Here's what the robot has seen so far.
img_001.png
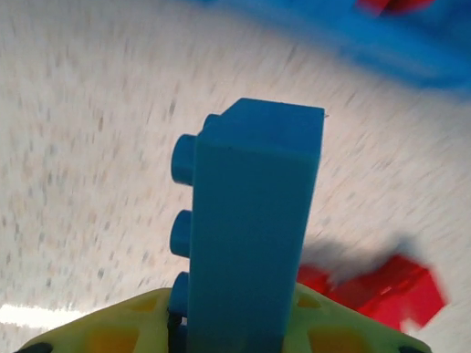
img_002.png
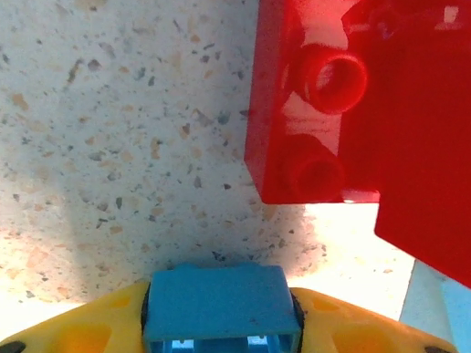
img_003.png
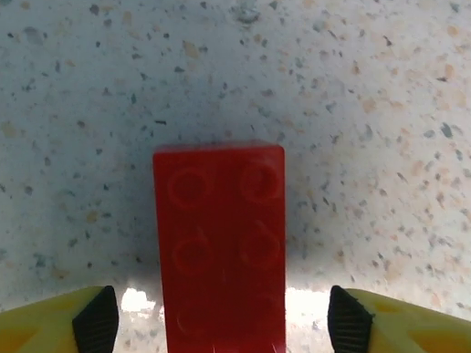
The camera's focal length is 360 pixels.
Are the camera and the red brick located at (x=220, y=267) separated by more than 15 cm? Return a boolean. False
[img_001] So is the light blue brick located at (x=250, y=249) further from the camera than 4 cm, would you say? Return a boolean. True
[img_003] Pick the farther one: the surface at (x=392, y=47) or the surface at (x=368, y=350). The surface at (x=392, y=47)
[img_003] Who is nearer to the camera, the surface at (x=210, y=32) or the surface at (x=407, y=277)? The surface at (x=210, y=32)
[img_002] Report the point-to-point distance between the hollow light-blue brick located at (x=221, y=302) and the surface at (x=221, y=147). 3 cm
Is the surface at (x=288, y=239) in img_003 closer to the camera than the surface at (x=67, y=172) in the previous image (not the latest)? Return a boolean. False
